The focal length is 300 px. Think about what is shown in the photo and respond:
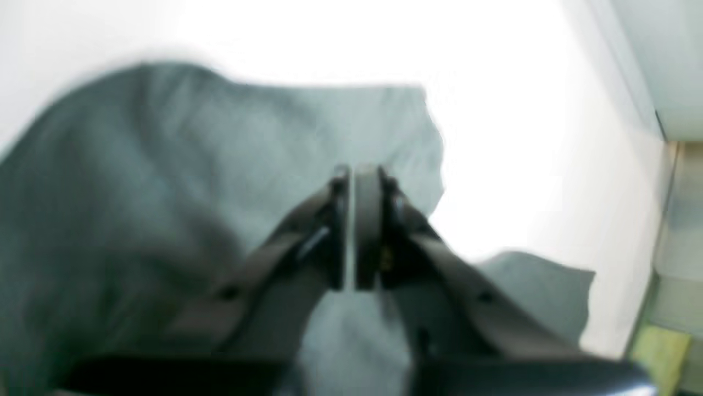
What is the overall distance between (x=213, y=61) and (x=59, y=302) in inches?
6.18

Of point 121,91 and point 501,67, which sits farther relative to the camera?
point 501,67

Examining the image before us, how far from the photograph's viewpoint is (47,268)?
151 millimetres

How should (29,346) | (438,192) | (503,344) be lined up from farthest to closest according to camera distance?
(438,192)
(29,346)
(503,344)

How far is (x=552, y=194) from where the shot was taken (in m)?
0.36

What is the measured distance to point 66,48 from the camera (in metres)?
0.15

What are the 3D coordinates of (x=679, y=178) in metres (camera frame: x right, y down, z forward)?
(0.634, -0.044, 0.575)

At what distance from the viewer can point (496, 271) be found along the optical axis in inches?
12.40

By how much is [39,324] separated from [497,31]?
0.41 metres

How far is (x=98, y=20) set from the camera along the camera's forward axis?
156mm

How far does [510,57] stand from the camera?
0.31m

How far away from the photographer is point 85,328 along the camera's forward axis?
15.9 cm

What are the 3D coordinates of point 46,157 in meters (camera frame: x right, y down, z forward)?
(-0.158, -0.022, 0.149)

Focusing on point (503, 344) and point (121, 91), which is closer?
point (503, 344)

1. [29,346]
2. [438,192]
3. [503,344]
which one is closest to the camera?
[503,344]

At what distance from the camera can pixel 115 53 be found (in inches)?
6.30

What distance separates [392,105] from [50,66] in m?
0.21

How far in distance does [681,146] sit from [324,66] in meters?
0.75

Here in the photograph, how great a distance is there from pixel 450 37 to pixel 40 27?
0.922 ft

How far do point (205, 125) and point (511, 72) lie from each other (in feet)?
0.99

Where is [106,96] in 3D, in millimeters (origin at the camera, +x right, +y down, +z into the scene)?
(-136, -57, 160)

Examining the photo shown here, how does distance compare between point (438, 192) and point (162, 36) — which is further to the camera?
point (438, 192)

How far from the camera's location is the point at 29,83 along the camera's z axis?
14.4 cm
